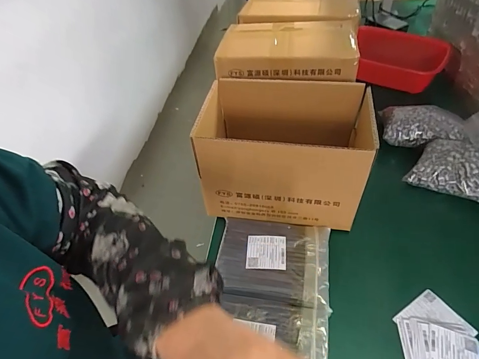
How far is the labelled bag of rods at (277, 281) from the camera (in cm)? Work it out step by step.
Edge pixels: (215, 263), (328, 263)
Real size ≈ 18.5 cm
Size in pixels = 328 − 215 = 113 px
Focal length ≈ 320 px
Distance from the camera = focal length × real size / size in pixels = 320 × 18.5 / 113 = 52.4 cm
